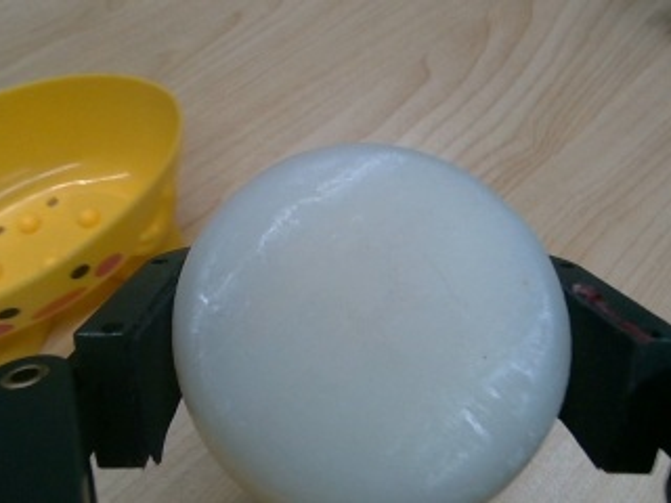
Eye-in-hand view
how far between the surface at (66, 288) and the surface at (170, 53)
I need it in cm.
16.2

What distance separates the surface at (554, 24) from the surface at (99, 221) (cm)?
25.9

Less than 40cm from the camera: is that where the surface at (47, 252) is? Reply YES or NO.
YES

